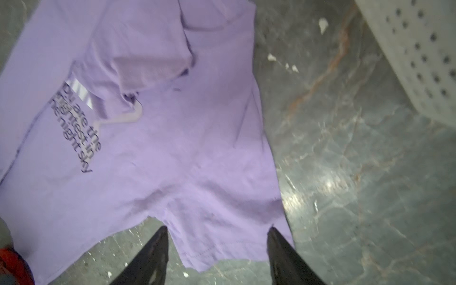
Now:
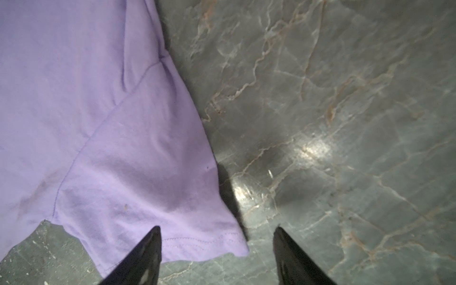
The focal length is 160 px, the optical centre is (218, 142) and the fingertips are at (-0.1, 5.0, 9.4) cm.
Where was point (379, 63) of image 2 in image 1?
[387, 155]
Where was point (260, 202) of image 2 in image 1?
[307, 225]
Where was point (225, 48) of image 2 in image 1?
[297, 133]
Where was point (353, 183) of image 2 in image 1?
[371, 222]
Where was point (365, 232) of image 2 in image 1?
[379, 256]
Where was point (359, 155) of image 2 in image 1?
[375, 204]
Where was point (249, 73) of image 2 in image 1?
[310, 148]
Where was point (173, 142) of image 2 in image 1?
[255, 179]
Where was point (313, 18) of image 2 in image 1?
[350, 128]
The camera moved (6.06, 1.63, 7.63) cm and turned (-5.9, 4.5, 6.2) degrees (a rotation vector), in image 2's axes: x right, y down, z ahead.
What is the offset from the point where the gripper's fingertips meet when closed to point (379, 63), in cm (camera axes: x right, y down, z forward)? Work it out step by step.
In image 1: (387, 155)
Lens distortion: small, but non-square pixels can throw off triangulation
Estimated depth ≈ 7.8 cm
Right of the camera ≈ 7.9 cm
Down from the camera ≈ -3.6 cm
Offset = (right, down, depth) - fingertips = (7.9, -3.6, 7.8) - (-0.1, 5.0, 9.4) = (8.0, -8.6, -1.6) cm
Between the fingers? no
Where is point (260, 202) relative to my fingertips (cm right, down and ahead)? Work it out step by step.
In image 1: (307, 225)
Lens distortion: small
Without the rotation = (307, 225) rotated by (5.9, -4.5, -6.2) degrees = (295, 194)
Shift in x = 295 - 260 = 35 px
Pixels from centre = 295 - 218 = 77 px
Depth = (focal length × move right - pixels from centre × move ahead) / shift = (160 × 6.06 - 77 × 7.63) / 35 = (969.6 - 587.51) / 35 = 382.09 / 35 = 10.9 cm
Right of the camera ≈ 2.9 cm
Down from the camera ≈ 3.8 cm
Offset = (right, down, depth) - fingertips = (2.9, 3.8, 10.9) - (-0.1, 5.0, 9.4) = (3.0, -1.2, 1.5) cm
Between the fingers? no
